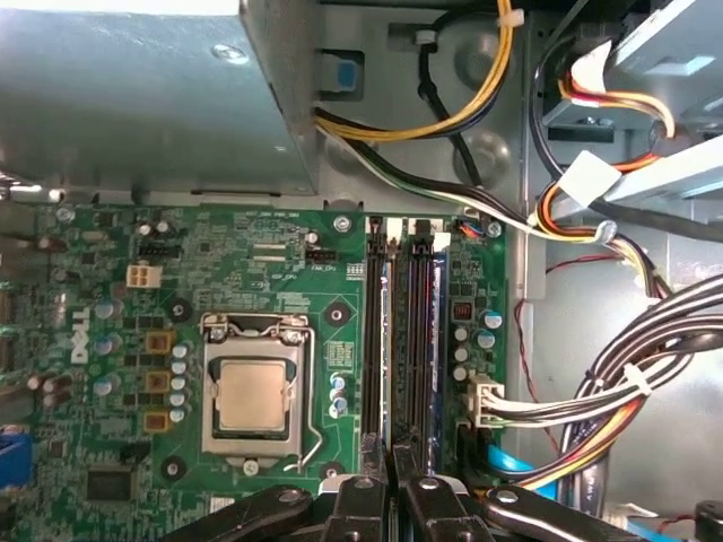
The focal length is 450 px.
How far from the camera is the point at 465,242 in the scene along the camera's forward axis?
0.707 feet

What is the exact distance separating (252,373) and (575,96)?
0.582 feet

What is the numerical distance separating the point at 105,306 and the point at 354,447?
13.5 cm

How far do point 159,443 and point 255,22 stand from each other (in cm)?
19.6

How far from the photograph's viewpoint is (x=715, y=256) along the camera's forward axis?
16.7 cm

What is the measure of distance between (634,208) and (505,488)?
0.105 m

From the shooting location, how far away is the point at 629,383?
0.523 feet

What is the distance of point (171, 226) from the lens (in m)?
0.213

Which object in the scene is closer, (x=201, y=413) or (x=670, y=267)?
(x=670, y=267)

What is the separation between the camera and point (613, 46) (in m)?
0.157

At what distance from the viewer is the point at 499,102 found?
22.7cm

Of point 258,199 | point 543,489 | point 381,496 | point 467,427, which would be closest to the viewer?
point 381,496

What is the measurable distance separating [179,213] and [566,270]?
0.195 metres

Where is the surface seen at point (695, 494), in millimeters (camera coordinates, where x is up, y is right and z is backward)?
(-115, 178, -235)

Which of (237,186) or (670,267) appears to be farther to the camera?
(237,186)

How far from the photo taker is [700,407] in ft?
0.772

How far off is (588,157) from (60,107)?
15.0cm

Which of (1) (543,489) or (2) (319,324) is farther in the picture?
(2) (319,324)

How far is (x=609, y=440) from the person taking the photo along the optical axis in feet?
0.525

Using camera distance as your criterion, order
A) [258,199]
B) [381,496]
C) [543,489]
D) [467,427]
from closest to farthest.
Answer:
[381,496]
[543,489]
[467,427]
[258,199]

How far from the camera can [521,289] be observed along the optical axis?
22.4 cm

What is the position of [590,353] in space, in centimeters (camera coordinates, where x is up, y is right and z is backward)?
(-4.0, 12.0, -23.1)

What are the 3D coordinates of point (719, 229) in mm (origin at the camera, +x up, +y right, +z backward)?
(16, 120, -148)
